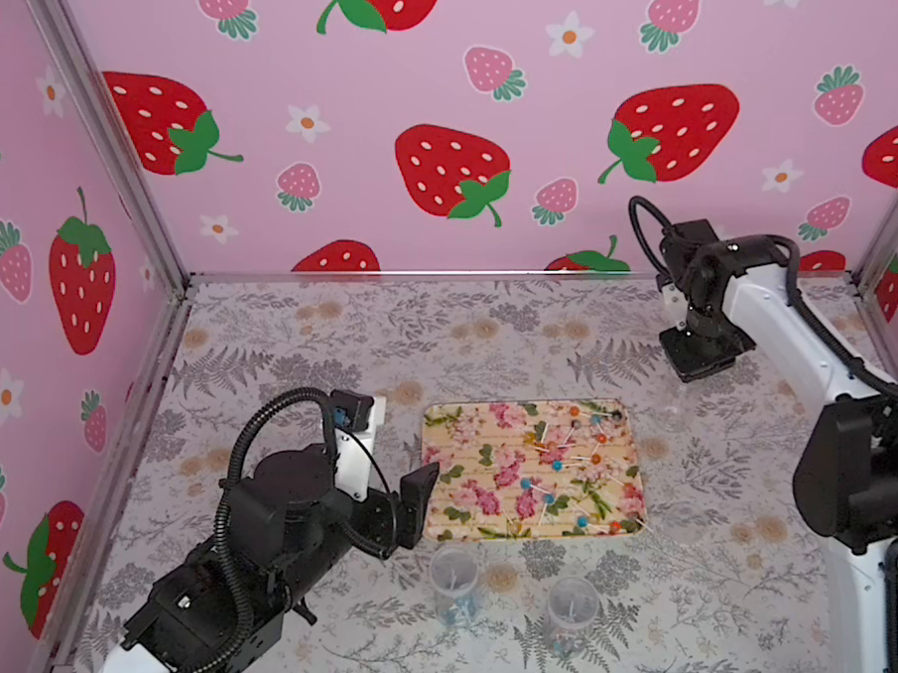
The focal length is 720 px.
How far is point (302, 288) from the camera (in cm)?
123.3
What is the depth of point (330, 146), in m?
1.085
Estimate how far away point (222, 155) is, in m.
1.087
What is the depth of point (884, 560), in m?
0.612
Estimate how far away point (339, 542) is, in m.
0.603
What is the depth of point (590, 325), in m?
1.174
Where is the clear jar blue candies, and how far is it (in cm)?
(457, 589), 79.4 cm
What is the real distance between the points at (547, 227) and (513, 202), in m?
0.072
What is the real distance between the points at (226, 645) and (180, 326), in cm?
81.2
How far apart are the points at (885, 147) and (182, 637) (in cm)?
111.9
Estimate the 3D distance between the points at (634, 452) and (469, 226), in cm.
45.1
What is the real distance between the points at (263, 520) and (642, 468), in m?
0.631
